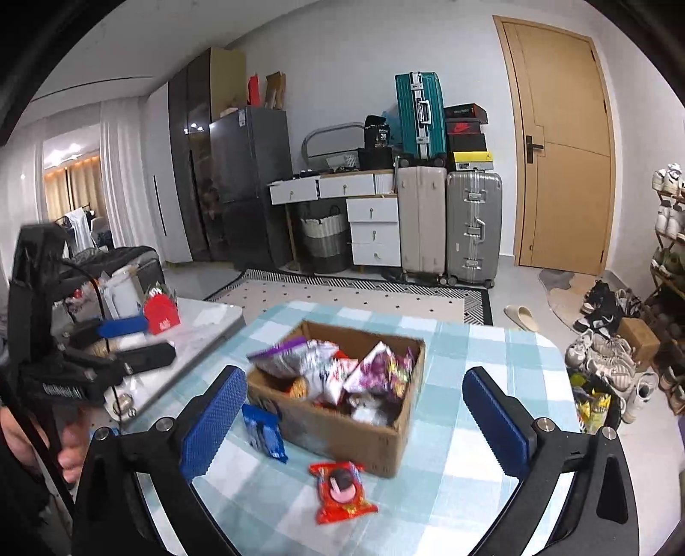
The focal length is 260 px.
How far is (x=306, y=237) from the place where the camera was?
2203 mm

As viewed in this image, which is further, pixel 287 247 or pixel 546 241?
pixel 287 247

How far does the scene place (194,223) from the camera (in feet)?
8.828

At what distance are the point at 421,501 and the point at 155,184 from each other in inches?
160.51

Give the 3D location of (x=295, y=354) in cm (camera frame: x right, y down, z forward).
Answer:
(-7.3, 7.2, 31.6)

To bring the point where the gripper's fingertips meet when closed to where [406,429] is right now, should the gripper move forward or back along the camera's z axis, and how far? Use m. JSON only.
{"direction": "forward", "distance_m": 0.146}

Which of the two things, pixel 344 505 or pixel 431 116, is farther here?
pixel 431 116

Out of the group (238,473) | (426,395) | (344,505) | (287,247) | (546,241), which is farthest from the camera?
(287,247)

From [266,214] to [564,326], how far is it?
2.496 meters

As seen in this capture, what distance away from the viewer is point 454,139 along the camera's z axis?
1529 mm

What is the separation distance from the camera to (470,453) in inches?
11.50

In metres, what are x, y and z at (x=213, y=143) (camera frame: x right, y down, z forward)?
(-1.396, -1.522, 2.018)

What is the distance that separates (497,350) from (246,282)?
2.286 meters

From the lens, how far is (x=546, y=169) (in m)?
1.576

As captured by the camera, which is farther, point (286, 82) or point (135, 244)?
point (135, 244)

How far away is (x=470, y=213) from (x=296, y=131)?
182.7 cm

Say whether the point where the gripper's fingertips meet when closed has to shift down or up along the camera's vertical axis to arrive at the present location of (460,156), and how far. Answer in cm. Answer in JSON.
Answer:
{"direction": "up", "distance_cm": 100.3}

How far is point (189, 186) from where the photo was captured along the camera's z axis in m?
2.458

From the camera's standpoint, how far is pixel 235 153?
1.993 meters

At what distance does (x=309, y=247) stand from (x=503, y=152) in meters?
1.872

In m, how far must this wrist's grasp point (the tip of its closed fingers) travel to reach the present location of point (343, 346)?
0.298

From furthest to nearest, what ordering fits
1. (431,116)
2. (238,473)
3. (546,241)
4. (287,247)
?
(287,247), (546,241), (431,116), (238,473)

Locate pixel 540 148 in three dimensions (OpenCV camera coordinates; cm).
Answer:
(154.2, -122.9, 151.7)

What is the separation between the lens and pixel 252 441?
329 millimetres

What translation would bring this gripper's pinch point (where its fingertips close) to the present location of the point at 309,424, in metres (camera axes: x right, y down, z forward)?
(-0.053, 0.112, 0.149)

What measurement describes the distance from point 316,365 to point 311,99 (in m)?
2.588

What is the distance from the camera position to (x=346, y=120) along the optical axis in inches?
78.52
